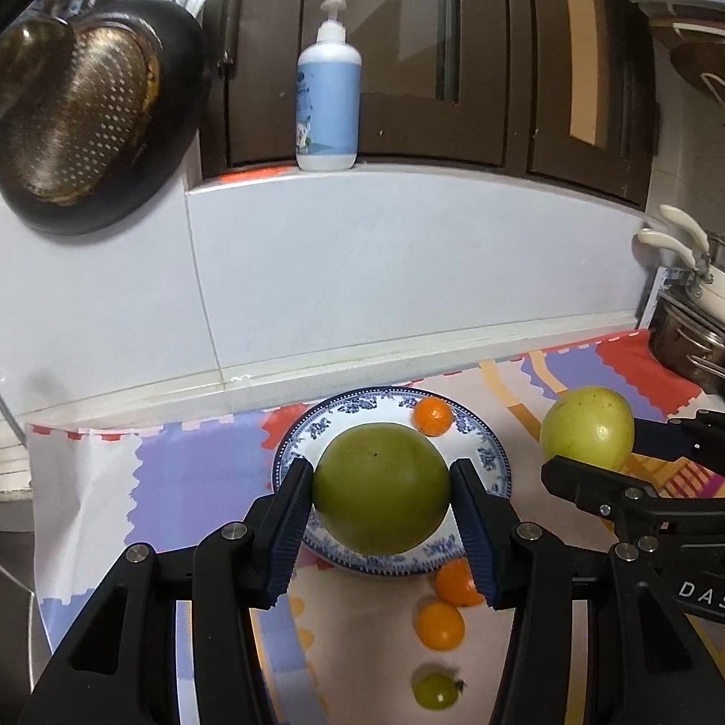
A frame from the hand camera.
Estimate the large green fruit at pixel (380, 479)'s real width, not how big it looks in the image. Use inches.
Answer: 1.8
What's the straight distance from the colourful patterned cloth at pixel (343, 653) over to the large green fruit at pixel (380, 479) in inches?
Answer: 7.1
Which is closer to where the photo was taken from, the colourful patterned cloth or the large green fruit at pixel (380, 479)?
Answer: large green fruit
